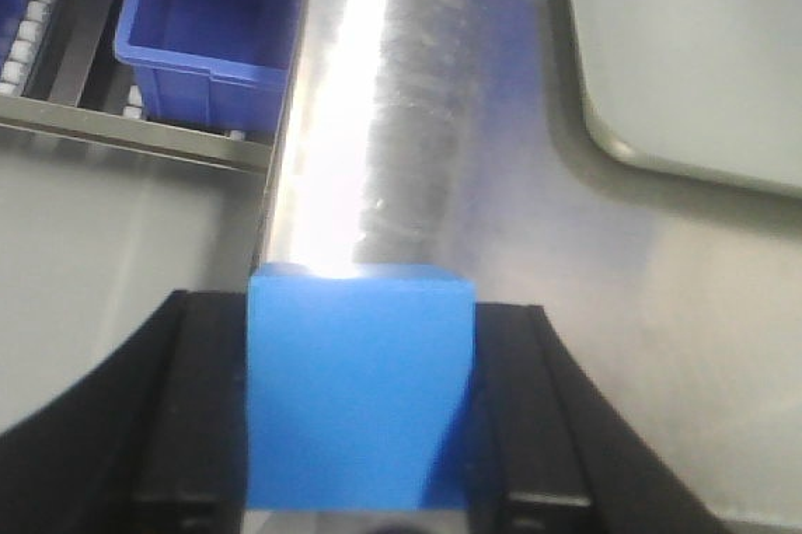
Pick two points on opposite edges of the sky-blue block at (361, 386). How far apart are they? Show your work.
True size ≈ 3.5 cm
Edge pixels: (361, 276), (361, 510)
Size in pixels = 510 − 276 = 234 px
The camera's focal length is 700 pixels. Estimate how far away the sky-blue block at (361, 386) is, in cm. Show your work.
Distance from the camera = focal length × true size / size in pixels = 700 × 3.5 / 234 = 10.5 cm
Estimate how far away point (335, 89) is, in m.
0.306
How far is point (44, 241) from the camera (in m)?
1.083
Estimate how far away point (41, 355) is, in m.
0.995
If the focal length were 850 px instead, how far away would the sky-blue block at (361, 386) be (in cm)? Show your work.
Distance from the camera = focal length × true size / size in pixels = 850 × 3.5 / 234 = 12.7 cm
